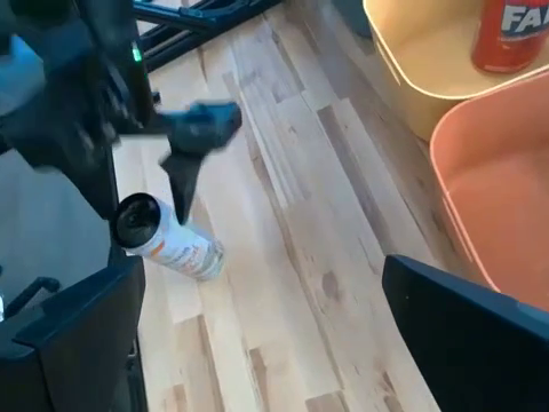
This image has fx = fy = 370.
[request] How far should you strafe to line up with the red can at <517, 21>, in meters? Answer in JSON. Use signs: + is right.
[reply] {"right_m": 0.256}
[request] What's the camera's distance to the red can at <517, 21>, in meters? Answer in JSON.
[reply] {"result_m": 0.348}
